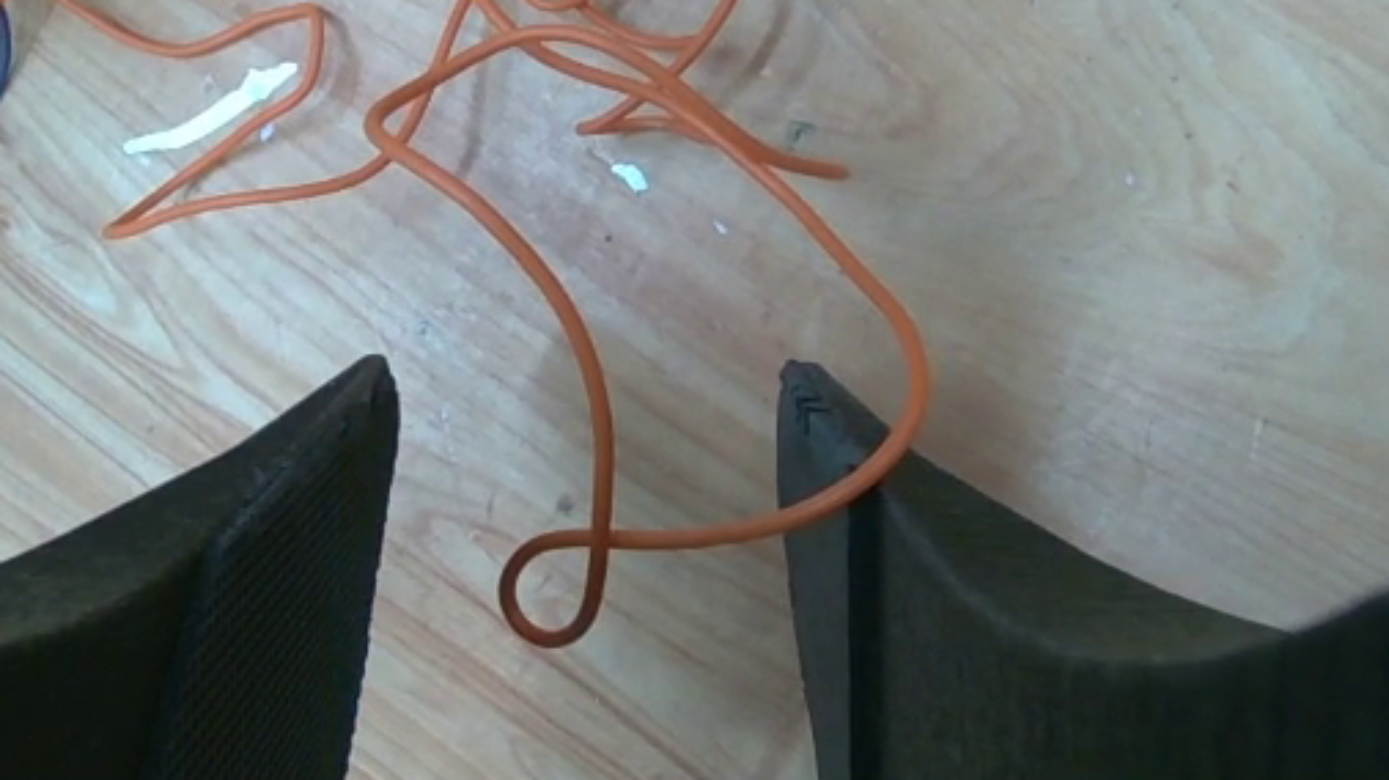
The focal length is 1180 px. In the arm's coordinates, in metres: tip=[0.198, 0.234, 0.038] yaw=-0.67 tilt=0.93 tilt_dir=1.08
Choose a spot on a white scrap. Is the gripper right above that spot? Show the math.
White scrap: at (264, 81)
Going straight down, the gripper lands at: (639, 376)
Error right in the image ≈ -0.062 m
Error up in the image ≈ 0.046 m
Image right, in the arm's axes = (cos(yaw), sin(yaw)) = (cos(-0.67), sin(-0.67)) = (0.784, -0.621)
Image up, in the arm's axes = (-sin(yaw), cos(yaw)) = (0.621, 0.784)
Move = error right · image right + error up · image up = -0.062 · (0.784, -0.621) + 0.046 · (0.621, 0.784) = (-0.020, 0.075) m
New position = tip + move = (0.198, 0.234) + (-0.020, 0.075) = (0.178, 0.309) m
Distance to move = √((-0.020)² + 0.075²) = 0.078 m
Lined up (within 0.02 m)? 0.078 ≥ 0.02, so no
